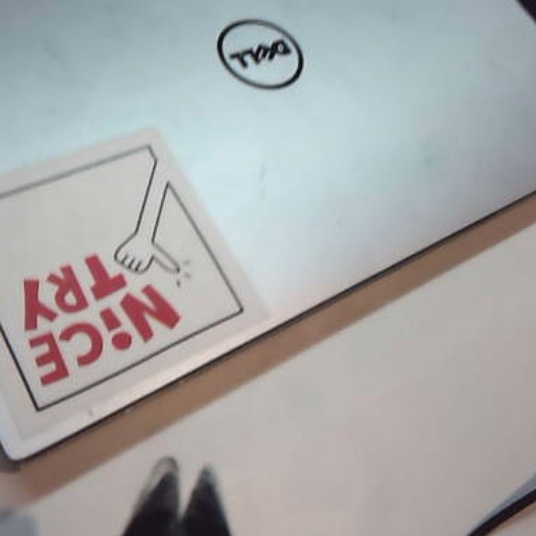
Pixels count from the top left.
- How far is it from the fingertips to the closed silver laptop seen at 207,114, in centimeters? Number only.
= 19.4
